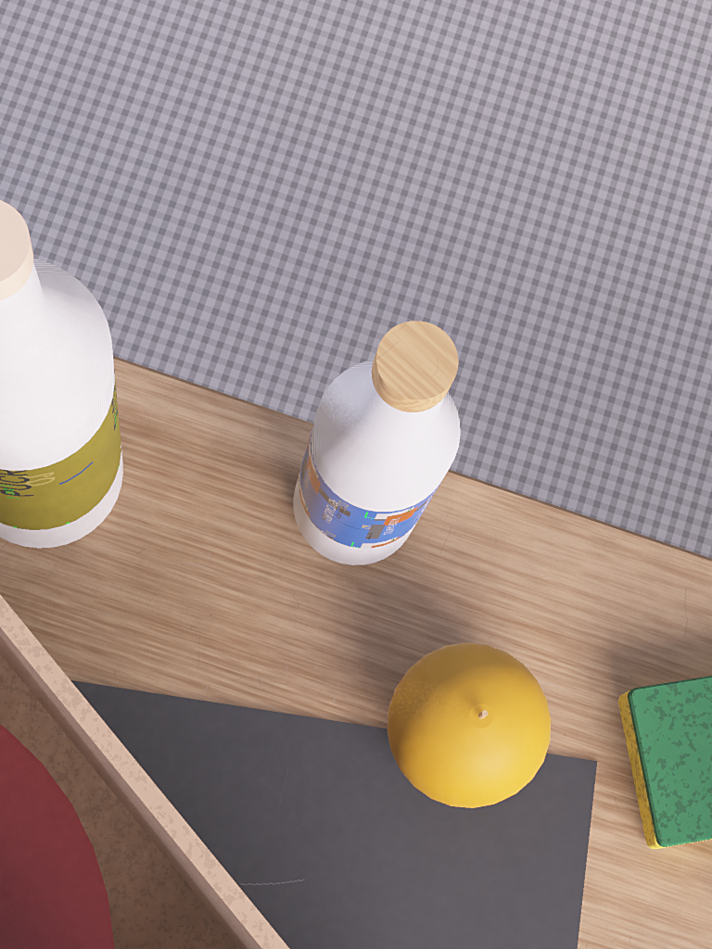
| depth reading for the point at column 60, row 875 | 71.9 centimeters |
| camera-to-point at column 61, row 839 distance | 72.0 centimeters |
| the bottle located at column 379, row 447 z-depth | 72.9 centimeters |
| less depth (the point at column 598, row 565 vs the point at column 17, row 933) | The point at column 17, row 933 |
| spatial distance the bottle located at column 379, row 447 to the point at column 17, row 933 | 23.3 centimeters |
